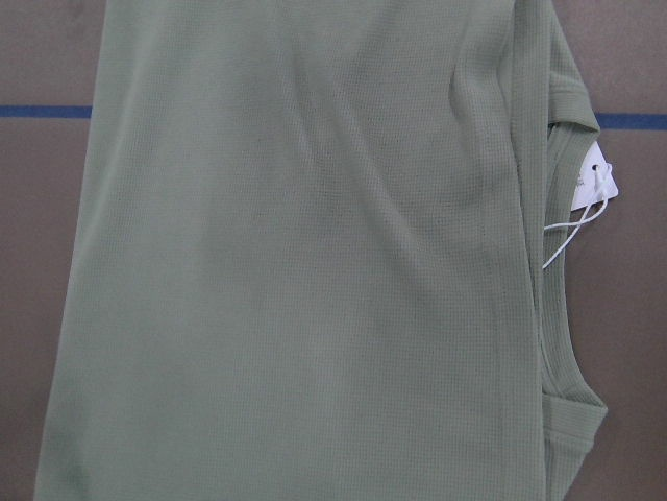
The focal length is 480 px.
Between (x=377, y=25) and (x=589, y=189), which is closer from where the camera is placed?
(x=589, y=189)

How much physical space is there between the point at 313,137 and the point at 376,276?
0.338 ft

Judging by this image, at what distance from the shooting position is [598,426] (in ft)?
0.861

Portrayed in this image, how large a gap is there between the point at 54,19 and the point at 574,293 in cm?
43.9

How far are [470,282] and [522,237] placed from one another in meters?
0.040

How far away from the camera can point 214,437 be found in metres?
0.312

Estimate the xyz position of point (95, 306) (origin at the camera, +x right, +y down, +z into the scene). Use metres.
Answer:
(-0.171, 0.041, 0.343)

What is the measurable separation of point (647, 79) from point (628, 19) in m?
0.039

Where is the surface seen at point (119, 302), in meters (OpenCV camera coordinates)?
(-0.152, 0.037, 0.340)

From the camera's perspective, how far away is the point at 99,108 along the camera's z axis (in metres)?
0.364

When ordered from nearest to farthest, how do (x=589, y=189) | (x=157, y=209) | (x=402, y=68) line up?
1. (x=589, y=189)
2. (x=402, y=68)
3. (x=157, y=209)

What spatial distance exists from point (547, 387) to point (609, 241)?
9.2 cm

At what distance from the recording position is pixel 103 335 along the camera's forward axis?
33.9cm

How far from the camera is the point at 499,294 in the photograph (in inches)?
11.26

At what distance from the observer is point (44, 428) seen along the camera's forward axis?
1.103ft

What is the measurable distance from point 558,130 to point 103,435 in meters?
0.354

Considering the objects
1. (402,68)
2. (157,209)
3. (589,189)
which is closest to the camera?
(589,189)

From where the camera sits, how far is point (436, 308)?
291 mm

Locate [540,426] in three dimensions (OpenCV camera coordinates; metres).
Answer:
(0.115, 0.099, 0.269)

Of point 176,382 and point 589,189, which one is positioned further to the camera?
point 176,382

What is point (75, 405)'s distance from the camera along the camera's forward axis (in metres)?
0.335

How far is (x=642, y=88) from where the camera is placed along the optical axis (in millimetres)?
284

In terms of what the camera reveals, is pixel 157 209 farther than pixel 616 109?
Yes
